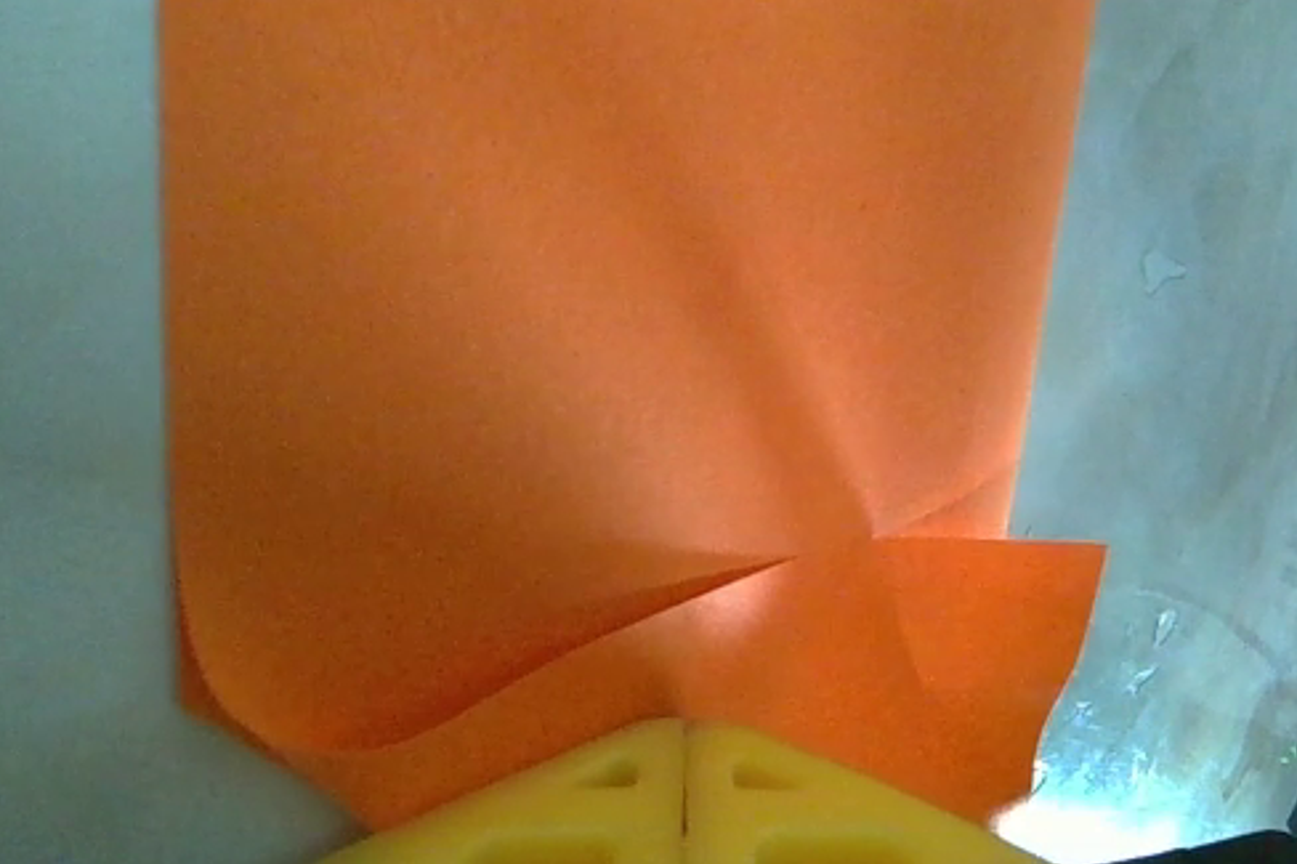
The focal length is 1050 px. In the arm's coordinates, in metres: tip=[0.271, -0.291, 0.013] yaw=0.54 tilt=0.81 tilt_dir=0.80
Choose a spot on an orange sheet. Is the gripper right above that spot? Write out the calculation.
Orange sheet: pixel (623, 91)
Going straight down, the gripper lands at: (665, 765)
Gap right in the image ≈ -0.005 m
Gap up in the image ≈ 0.059 m
Image right, in the arm's axes = (cos(yaw), sin(yaw)) = (cos(0.54), sin(0.54)) = (0.858, 0.514)
Image up, in the arm's axes = (-sin(yaw), cos(yaw)) = (-0.514, 0.858)
Move = gap right * image right + gap up * image up = -0.005 * (0.858, 0.514) + 0.059 * (-0.514, 0.858) = (-0.035, 0.048) m
New position = tip + move = (0.271, -0.291) + (-0.035, 0.048) = (0.236, -0.243) m
Length of the move = sqrt((-0.035)^2 + 0.048^2) = 0.059 m
Lined up (within 0.02 m)? 0.059 >= 0.02, so no
